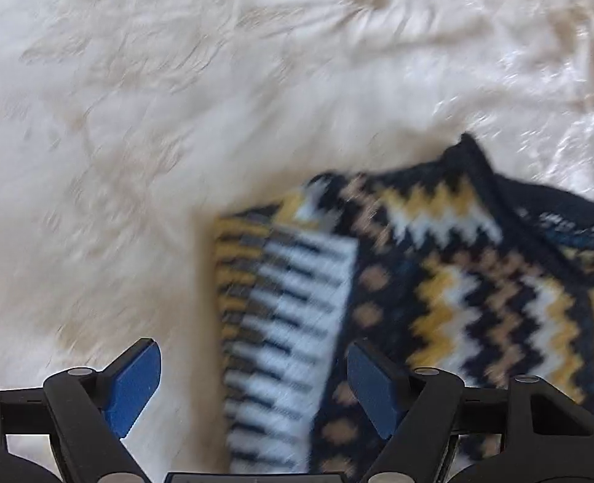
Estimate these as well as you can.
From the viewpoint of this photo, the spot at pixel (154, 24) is 33.3 centimeters away.
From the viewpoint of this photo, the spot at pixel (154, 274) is 21.1 centimeters away.
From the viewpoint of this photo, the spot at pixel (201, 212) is 23.3 centimeters away.
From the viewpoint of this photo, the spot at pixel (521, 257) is 23.5 centimeters away.
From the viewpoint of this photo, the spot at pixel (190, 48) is 31.4 centimeters away.
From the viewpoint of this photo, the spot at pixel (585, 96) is 34.2 centimeters away.
